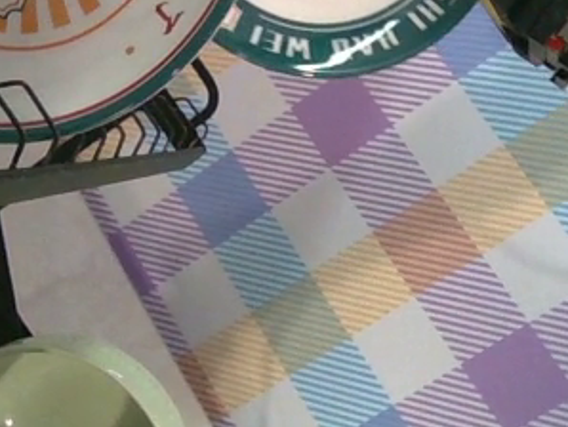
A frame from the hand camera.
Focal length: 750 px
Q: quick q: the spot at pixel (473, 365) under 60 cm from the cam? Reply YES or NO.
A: NO
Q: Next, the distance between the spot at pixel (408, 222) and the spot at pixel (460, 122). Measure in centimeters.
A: About 12.6 cm apart.
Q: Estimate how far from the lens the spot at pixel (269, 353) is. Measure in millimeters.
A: Roughly 901 mm from the viewpoint.
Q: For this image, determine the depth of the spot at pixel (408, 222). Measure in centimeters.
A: Looks like 86.1 cm.
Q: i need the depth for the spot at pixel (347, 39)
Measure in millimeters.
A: Depth: 386 mm.
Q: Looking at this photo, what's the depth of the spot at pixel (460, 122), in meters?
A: Maybe 0.846 m.
